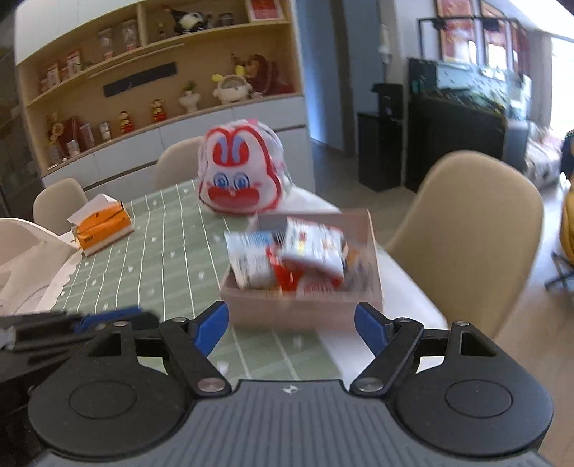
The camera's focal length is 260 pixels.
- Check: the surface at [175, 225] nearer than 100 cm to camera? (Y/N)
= Y
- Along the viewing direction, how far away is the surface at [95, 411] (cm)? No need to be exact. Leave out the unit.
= 4
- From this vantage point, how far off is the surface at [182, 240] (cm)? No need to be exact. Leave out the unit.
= 55
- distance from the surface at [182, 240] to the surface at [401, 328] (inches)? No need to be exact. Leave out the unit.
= 21
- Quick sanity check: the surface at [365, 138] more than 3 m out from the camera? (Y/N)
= N
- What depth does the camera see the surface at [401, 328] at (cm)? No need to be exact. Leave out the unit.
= 9
